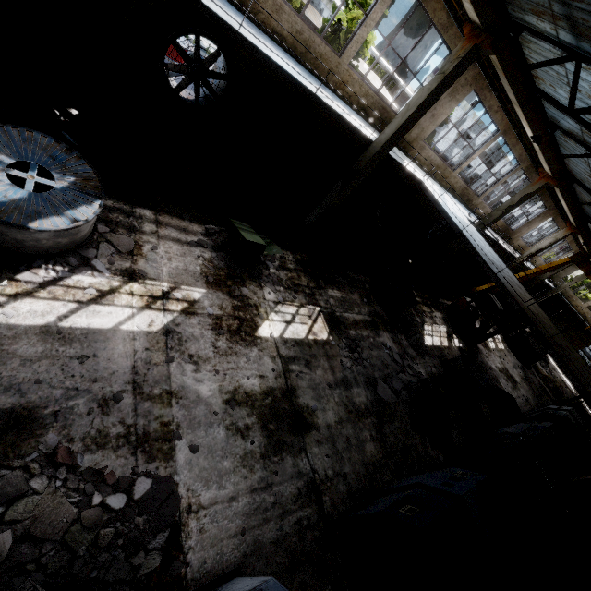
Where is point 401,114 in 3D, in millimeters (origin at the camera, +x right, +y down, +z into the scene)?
(3452, -5895, 9648)

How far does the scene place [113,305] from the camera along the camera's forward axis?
18.4 feet

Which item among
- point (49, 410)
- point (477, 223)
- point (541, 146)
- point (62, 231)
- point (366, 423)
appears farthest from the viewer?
point (477, 223)

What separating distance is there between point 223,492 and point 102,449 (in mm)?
2037

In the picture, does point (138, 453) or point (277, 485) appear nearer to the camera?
point (138, 453)

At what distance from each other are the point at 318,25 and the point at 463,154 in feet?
105

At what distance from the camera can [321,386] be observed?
7801mm

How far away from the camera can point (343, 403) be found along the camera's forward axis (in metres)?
7.96

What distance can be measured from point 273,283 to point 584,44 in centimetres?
1157

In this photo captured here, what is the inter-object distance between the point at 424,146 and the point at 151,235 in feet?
44.6

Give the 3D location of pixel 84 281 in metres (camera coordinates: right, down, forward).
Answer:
(-3.96, -0.27, 5.55)

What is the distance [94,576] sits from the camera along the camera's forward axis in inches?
138

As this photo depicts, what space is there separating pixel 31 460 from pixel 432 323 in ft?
51.2

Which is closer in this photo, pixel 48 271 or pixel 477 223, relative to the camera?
pixel 48 271

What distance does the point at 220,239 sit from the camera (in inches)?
332

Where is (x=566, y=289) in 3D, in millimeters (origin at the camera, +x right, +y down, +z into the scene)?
(32703, -724, 35656)

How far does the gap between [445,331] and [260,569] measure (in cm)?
1435

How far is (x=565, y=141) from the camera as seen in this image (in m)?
16.0

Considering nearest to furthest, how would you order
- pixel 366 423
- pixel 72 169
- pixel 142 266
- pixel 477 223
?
pixel 72 169 → pixel 142 266 → pixel 366 423 → pixel 477 223

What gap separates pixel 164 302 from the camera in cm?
634

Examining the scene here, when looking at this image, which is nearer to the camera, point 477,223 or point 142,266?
point 142,266

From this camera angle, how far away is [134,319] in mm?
5711

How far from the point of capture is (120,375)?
5.02 metres
